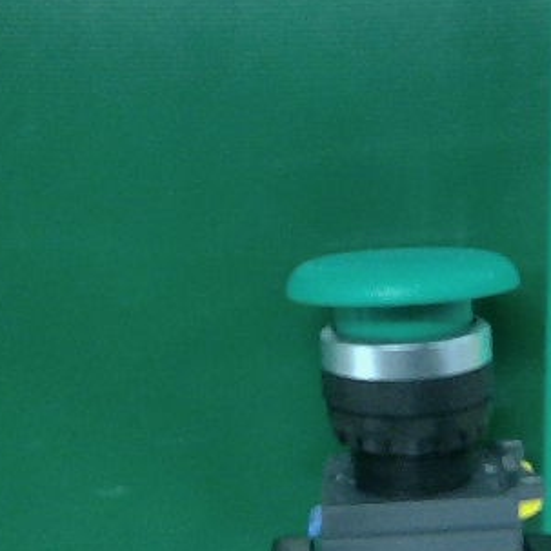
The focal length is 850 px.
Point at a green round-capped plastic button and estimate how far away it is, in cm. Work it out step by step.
Location: (390, 295)
Opposite edges: (295, 300), (510, 289)
Size in pixels = √((510 - 295)² + (300 - 289)²) = 215 px
Actual size ≈ 3.7 cm
Depth = focal length × actual size / size in pixels = 850 × 3.7 / 215 = 14.6 cm
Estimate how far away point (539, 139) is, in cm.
16.1
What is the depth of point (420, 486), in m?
0.141
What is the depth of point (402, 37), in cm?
15.8
